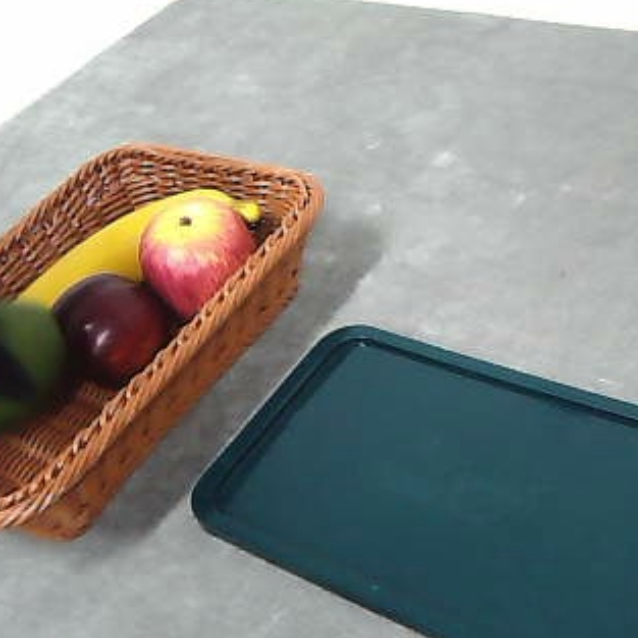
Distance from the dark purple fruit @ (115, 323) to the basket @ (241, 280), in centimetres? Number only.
7.6
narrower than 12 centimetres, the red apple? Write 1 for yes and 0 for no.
1
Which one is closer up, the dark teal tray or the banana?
dark teal tray
